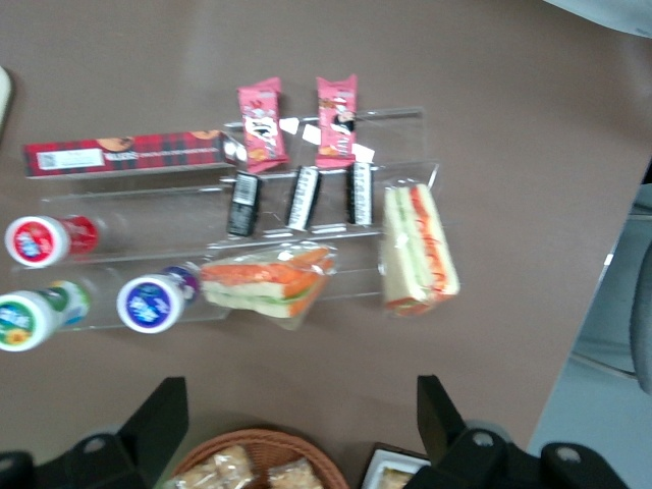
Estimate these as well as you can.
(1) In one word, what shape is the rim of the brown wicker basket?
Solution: Round
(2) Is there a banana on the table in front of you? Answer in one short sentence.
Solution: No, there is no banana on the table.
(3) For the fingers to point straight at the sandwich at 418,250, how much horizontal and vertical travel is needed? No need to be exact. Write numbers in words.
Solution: nine centimetres right, then two centimetres up
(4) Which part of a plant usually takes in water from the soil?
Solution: The roots
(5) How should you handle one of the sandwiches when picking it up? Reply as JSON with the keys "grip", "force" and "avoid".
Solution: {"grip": "close evenly on both sides", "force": "gentle", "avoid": "squashing the soft bread or tearing the wrapping"}
